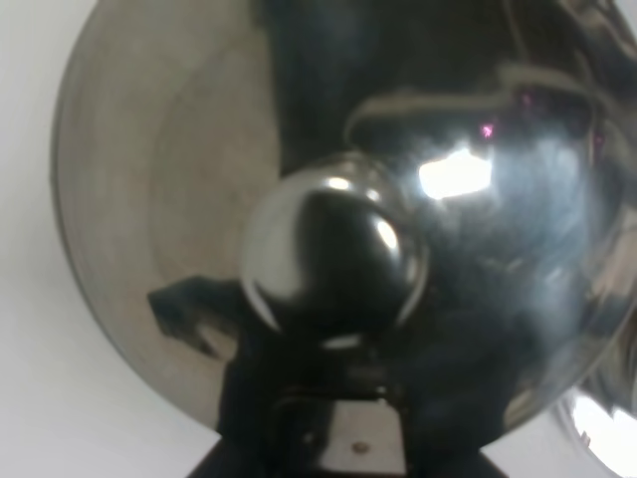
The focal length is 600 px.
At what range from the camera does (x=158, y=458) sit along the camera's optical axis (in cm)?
28.5

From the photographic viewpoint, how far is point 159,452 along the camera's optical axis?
284 mm

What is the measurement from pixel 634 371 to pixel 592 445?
3.3 cm

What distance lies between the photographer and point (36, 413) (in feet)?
0.974

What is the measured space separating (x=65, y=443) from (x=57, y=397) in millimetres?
24

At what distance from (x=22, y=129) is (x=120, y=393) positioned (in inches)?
4.98

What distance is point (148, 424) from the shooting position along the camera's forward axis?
0.926 ft

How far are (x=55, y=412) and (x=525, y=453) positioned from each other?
0.702 feet

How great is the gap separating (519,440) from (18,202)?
0.771 ft

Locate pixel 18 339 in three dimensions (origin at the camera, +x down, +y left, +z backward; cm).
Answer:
(4.9, 14.2, -29.1)

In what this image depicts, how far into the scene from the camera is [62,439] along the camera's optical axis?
296 mm

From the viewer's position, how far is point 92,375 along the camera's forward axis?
0.285m

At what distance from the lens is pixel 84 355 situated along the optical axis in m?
0.284

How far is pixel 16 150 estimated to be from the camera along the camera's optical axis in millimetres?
271

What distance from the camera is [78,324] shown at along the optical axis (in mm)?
281

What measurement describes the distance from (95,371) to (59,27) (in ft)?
0.500

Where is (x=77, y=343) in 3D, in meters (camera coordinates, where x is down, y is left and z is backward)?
(0.050, 0.111, -0.283)

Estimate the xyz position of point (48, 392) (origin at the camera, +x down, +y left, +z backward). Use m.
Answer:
(0.075, 0.129, -0.293)
